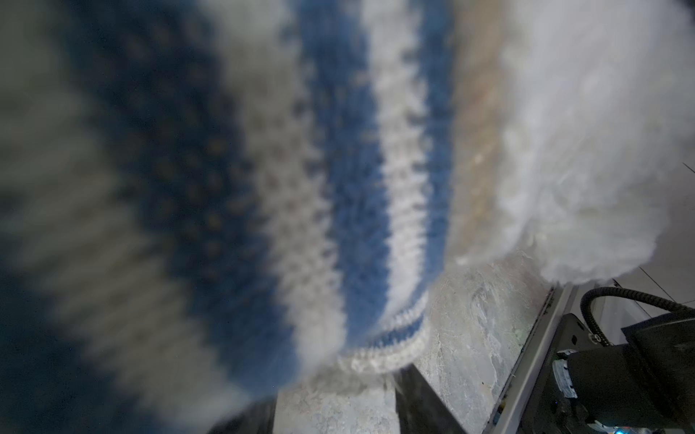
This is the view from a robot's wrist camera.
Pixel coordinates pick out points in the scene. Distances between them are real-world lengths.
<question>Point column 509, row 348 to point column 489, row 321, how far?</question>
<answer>~0.032 metres</answer>
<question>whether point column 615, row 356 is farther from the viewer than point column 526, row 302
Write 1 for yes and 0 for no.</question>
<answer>0</answer>
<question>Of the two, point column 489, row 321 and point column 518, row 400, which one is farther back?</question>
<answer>Point column 489, row 321</answer>
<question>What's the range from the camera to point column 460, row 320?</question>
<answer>~0.264 metres</answer>
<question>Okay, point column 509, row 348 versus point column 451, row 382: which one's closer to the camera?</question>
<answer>Point column 451, row 382</answer>
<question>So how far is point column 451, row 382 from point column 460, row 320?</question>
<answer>~0.064 metres</answer>
